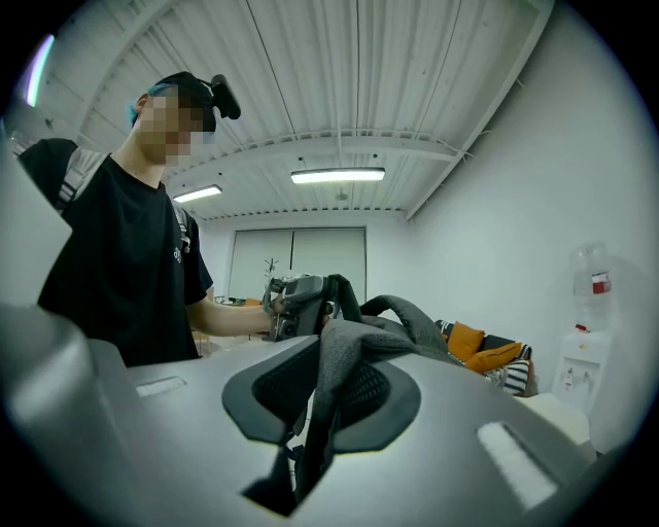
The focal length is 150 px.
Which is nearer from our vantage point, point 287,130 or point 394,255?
point 287,130

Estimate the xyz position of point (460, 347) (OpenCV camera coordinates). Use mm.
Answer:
(1418, 942, 1241)

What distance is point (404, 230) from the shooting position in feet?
10.61

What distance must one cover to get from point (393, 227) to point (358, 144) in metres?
2.17

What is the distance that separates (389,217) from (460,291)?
2180 mm

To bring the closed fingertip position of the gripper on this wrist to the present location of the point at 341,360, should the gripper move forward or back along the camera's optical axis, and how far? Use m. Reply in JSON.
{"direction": "back", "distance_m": 0.026}

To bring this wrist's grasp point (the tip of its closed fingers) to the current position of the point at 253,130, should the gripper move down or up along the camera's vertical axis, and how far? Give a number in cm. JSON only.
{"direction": "up", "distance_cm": 157.9}

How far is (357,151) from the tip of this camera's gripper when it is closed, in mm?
2016

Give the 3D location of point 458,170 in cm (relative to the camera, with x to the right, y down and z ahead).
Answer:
(176.2, -123.0, 156.5)

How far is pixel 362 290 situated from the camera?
3.28 metres

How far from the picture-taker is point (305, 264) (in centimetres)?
347.4

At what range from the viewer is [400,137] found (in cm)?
147.4

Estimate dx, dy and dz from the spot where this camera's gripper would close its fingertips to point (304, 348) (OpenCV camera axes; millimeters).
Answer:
(-9, 2, -19)

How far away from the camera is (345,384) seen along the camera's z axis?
0.08m

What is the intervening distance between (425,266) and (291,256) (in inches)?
111.22

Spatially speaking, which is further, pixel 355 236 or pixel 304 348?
pixel 355 236

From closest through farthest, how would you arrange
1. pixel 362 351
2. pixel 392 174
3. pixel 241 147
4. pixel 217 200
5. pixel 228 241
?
pixel 362 351
pixel 241 147
pixel 392 174
pixel 217 200
pixel 228 241

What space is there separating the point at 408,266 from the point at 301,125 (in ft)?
10.13

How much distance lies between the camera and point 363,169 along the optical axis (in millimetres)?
1643

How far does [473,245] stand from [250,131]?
2.98 m

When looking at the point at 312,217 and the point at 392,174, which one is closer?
the point at 392,174

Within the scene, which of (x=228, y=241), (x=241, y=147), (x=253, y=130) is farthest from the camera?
(x=228, y=241)

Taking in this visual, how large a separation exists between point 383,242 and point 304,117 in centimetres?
269.2

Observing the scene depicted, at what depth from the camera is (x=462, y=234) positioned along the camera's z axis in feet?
5.42

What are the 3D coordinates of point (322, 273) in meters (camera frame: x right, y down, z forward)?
(-0.148, 0.287, 3.416)

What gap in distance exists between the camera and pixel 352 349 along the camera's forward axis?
0.271 ft

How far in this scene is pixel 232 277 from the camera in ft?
11.59
